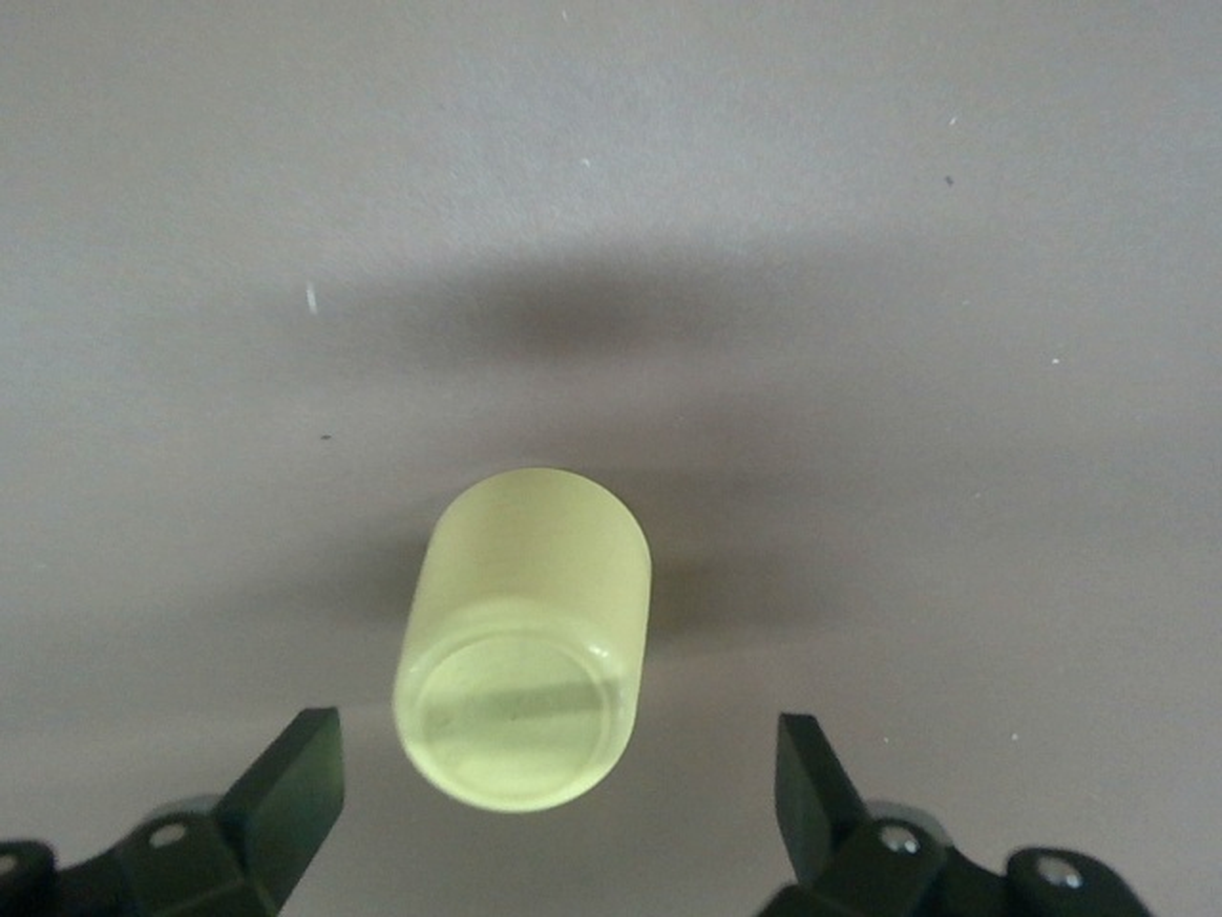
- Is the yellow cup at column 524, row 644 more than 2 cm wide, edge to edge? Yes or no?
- Yes
